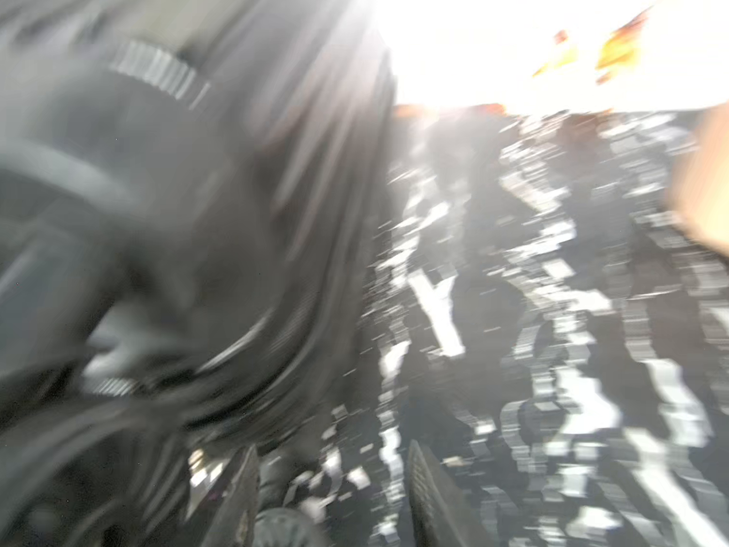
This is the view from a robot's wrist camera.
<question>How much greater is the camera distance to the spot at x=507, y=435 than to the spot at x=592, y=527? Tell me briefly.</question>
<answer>Something like 15.0 centimeters.</answer>
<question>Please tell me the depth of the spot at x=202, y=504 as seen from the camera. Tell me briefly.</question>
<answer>Around 6.3 centimeters.</answer>
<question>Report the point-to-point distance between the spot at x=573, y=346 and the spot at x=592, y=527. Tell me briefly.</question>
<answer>I get 21.4 centimeters.</answer>
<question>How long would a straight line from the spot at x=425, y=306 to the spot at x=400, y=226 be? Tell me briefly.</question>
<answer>My estimate is 9.5 centimeters.</answer>
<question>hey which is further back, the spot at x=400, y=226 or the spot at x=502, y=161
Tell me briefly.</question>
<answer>The spot at x=502, y=161 sits farther back.</answer>
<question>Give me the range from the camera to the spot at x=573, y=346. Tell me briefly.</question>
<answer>25.5 centimeters, roughly.</answer>
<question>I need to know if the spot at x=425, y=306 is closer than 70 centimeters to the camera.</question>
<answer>Yes.</answer>
